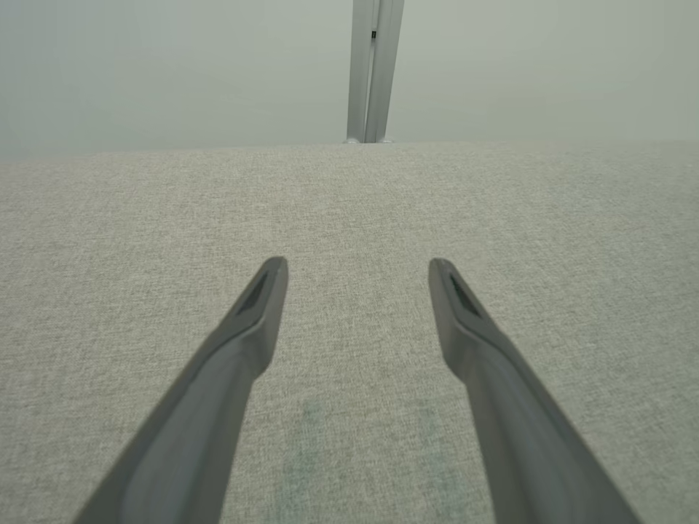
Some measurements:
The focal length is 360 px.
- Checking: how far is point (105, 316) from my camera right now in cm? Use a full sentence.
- The camera sees point (105, 316) at a depth of 17.4 cm.
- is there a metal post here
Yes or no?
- yes
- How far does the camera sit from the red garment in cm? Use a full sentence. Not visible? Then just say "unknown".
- unknown
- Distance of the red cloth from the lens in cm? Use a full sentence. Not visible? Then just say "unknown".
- unknown
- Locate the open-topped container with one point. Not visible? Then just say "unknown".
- unknown
